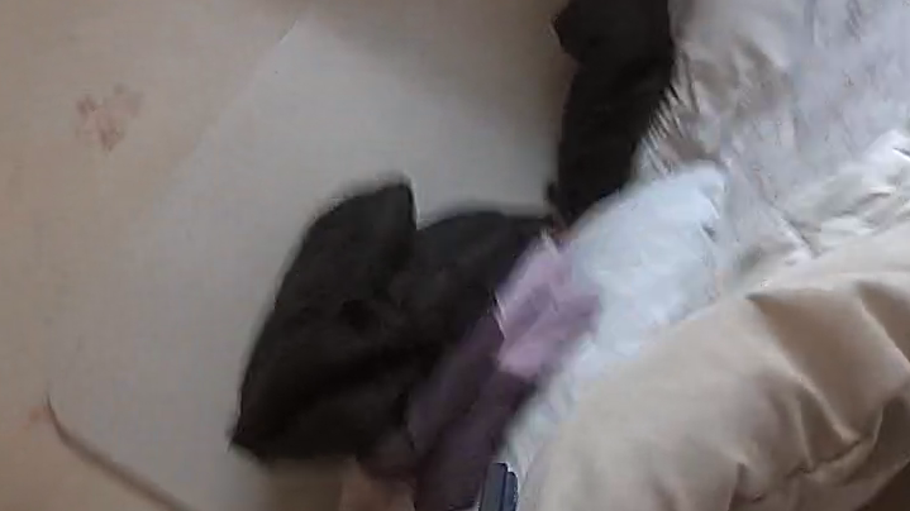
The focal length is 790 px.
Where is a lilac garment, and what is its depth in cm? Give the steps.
Location: (463, 409)
Endpoints: (413, 491), (570, 271)
Size in the image = sqrt((570 - 413)**2 + (491 - 271)**2) = 270 px
Actual size ~ 30.5 cm
Depth = focal length * actual size / size in the image = 790 * 30.5 / 270 = 89.2 cm
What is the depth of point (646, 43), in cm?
112.5
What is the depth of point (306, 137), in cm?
118.9
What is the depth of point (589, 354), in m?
0.858
